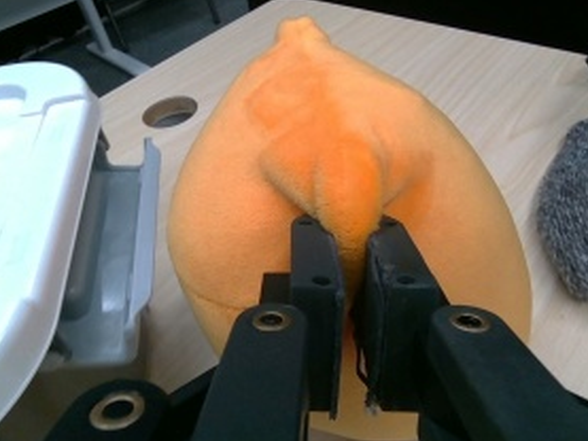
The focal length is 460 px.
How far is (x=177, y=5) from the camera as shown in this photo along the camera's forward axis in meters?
2.402

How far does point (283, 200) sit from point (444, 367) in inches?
2.07

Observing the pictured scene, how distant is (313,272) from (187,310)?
193mm

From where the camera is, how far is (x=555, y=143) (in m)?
0.320

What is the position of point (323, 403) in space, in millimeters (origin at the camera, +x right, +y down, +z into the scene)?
(5, 33, 82)

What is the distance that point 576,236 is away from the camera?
232mm

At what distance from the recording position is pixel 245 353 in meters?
0.064

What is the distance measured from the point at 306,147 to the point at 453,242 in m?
0.048

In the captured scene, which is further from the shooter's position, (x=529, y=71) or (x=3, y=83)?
(x=529, y=71)

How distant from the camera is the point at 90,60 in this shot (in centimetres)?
203.6

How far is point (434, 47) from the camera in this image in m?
0.432

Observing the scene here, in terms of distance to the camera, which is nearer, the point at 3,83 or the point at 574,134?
the point at 3,83

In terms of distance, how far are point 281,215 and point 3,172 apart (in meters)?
0.101

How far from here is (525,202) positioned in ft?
0.935

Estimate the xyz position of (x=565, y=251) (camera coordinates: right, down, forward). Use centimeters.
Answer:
(13.9, 1.6, 23.1)

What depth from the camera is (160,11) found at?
7.780 ft

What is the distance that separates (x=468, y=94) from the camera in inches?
14.68

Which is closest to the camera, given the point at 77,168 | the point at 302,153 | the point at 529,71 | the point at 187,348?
the point at 302,153

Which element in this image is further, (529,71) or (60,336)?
(529,71)

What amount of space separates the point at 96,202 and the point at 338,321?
0.416 ft

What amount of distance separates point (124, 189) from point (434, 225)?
0.402 ft

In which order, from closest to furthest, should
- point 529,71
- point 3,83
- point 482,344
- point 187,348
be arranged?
point 482,344 → point 3,83 → point 187,348 → point 529,71

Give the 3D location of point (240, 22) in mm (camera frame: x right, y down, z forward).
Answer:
(-60, -227, 530)
